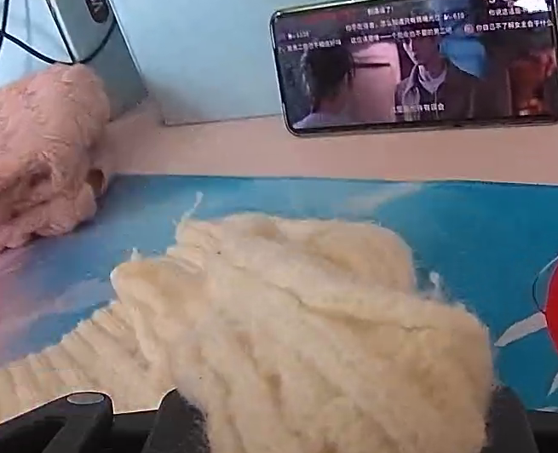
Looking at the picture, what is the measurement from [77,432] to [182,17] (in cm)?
34.3

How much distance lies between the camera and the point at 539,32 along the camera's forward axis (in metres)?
0.290

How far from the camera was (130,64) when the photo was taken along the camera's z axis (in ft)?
1.629

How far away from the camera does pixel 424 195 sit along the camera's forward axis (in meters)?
0.288

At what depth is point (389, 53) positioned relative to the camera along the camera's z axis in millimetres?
331

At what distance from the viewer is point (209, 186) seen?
35.8 cm

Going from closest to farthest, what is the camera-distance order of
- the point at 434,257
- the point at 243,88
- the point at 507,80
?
1. the point at 434,257
2. the point at 507,80
3. the point at 243,88

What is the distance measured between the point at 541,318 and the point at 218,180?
0.206 meters

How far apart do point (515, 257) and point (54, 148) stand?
0.790 feet

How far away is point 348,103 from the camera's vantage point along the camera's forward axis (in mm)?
353

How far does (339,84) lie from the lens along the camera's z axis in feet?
1.151

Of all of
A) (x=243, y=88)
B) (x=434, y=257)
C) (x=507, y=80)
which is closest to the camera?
(x=434, y=257)

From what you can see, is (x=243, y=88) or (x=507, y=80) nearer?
(x=507, y=80)

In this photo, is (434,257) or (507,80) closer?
(434,257)

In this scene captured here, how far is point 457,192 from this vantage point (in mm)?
284

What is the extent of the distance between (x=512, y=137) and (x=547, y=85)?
3.3 cm

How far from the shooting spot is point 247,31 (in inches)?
14.74

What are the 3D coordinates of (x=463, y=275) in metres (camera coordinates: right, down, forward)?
(0.070, 0.019, 0.237)

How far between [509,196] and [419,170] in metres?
0.054

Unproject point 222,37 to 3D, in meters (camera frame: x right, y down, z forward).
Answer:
(-0.036, -0.117, 0.384)

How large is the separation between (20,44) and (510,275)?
39.0 centimetres

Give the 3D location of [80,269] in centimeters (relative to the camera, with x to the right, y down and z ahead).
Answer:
(-10.6, 2.3, 32.7)
